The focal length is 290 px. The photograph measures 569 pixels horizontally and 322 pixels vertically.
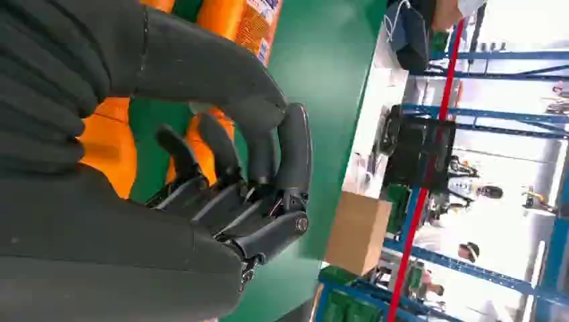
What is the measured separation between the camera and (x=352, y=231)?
0.811 metres

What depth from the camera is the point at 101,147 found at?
0.709 ft

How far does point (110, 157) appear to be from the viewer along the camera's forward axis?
222 millimetres

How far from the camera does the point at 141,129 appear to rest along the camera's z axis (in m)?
0.282

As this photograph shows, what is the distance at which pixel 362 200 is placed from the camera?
820mm

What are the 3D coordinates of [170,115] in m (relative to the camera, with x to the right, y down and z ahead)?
(-0.121, -0.050, 0.306)

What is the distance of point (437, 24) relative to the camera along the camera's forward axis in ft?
3.534

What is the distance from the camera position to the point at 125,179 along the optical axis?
9.22 inches

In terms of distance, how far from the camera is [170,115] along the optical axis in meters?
0.306

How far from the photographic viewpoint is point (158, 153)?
0.303 metres
